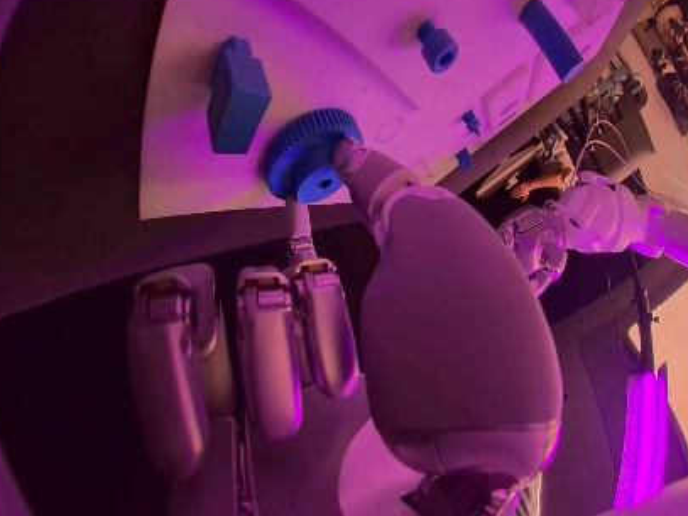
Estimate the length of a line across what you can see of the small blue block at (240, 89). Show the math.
Real size ≈ 3.0 cm
Edges: (232, 153), (247, 42)
Size in pixels = √((247 − 232)² + (153 − 42)²) = 112 px
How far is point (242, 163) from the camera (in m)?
0.112
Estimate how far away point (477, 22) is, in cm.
8.4
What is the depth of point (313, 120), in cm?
10.7
